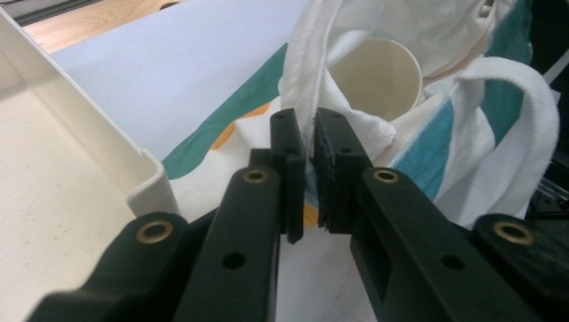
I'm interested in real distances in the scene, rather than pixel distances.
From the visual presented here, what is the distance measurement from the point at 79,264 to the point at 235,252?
213 mm

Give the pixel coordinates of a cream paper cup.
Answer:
(376,81)

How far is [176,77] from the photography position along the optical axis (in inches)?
13.07

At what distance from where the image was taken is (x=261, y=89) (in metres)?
0.325

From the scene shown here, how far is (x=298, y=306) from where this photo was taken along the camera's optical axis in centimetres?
21.5

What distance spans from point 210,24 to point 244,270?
0.414m

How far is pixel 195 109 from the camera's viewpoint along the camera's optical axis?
30.9 cm

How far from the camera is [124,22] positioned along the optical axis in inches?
16.00

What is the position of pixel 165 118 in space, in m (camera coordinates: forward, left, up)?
(0.297, 0.121, 0.043)

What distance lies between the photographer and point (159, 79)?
0.327 m

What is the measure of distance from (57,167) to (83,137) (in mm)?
40

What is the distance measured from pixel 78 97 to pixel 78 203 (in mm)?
146

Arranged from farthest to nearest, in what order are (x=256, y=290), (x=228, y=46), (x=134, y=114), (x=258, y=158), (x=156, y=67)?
(x=228, y=46)
(x=156, y=67)
(x=134, y=114)
(x=258, y=158)
(x=256, y=290)

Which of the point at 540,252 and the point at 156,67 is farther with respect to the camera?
the point at 156,67

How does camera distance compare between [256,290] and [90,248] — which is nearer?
[256,290]

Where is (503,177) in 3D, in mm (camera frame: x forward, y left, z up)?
(314, -238, -18)

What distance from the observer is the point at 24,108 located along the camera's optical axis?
0.910 ft

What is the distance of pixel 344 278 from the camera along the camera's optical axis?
0.756ft
